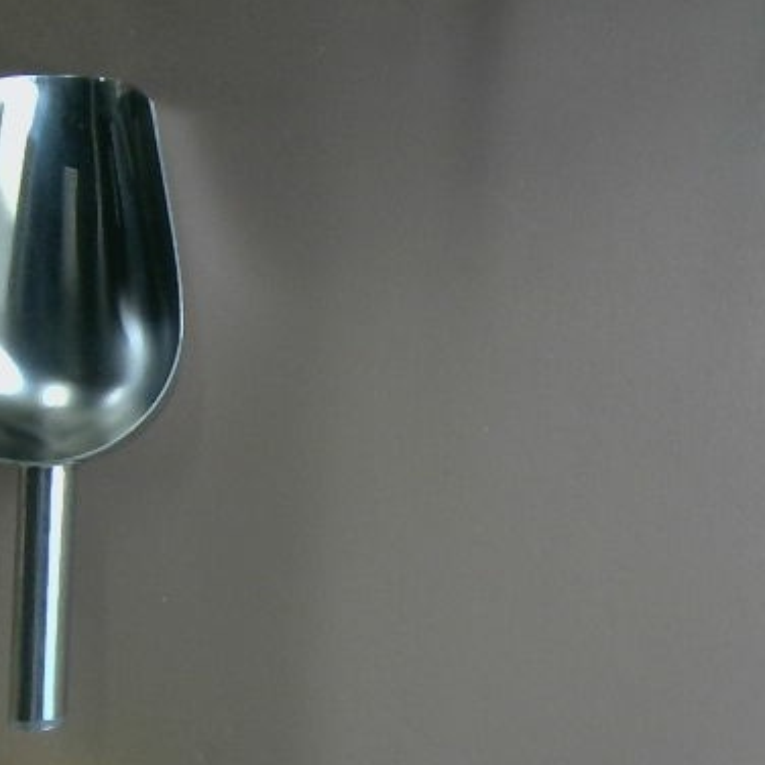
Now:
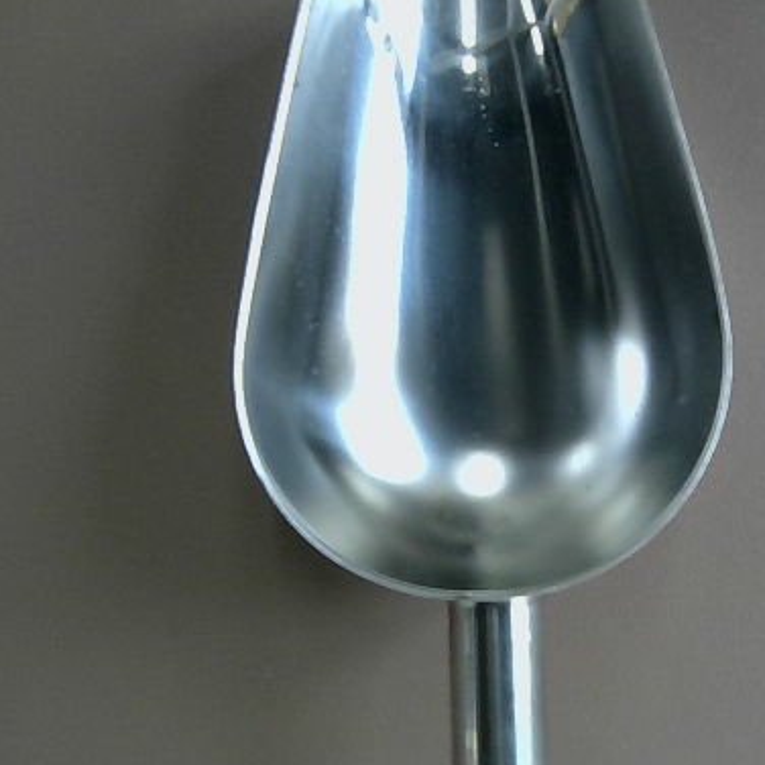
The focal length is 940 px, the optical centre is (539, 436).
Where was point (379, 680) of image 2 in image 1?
[14, 514]
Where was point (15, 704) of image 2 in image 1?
out of view
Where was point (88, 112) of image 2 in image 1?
out of view
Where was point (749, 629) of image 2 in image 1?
[242, 499]
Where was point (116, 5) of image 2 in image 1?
out of view
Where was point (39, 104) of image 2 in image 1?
out of view
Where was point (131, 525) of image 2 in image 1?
out of view
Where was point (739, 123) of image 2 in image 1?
[248, 194]
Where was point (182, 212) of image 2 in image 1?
out of view
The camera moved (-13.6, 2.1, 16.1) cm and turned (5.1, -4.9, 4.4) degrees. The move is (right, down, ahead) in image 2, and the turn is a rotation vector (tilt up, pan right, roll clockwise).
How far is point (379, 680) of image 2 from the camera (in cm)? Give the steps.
In image 1: (14, 514)
Lens distortion: small
With the camera's turn undone = (14, 514) rotated by (-5.1, 4.9, -4.4) degrees = (119, 630)
Shift in x = 119 - 379 = -260 px
Pixels from centre = 119 - 539 = -420 px
Depth = (focal length * move right - pixels from centre * move ahead) / shift = (940 * (-13.6) - (-420) * 16.1) / (-260) = (-12784 - (-6762)) / (-260) = -6022 / (-260) = 23.2 cm
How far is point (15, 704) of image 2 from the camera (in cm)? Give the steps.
In image 1: out of view, so can't triangulate
Estimated depth: about 23.2 cm
